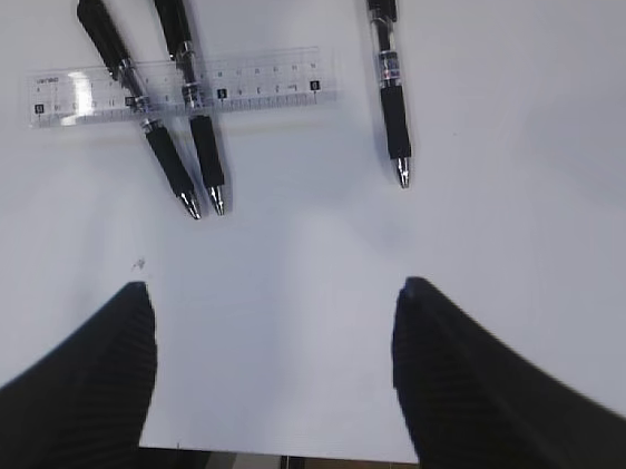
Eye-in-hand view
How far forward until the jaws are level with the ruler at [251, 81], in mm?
192
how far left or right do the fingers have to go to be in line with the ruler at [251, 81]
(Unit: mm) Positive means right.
-7
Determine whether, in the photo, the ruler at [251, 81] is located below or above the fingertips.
above
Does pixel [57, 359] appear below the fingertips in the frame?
yes
